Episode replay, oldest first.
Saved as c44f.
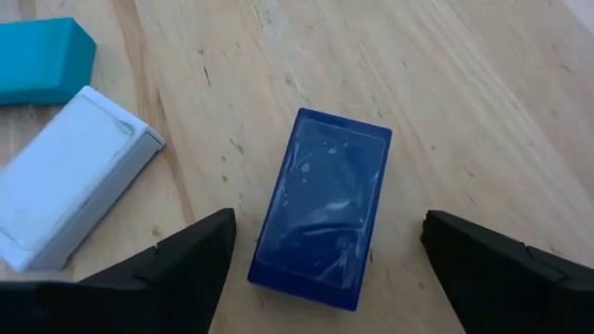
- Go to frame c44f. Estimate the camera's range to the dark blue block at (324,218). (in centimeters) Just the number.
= 9.4
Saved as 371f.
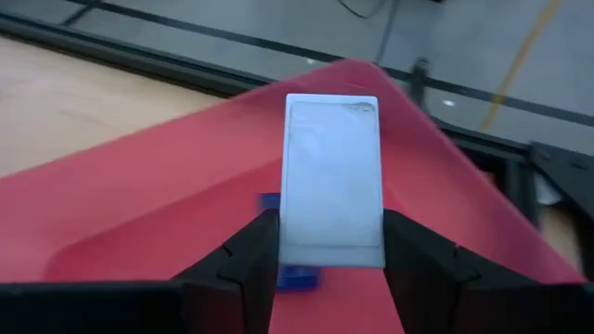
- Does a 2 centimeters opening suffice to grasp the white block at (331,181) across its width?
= nope
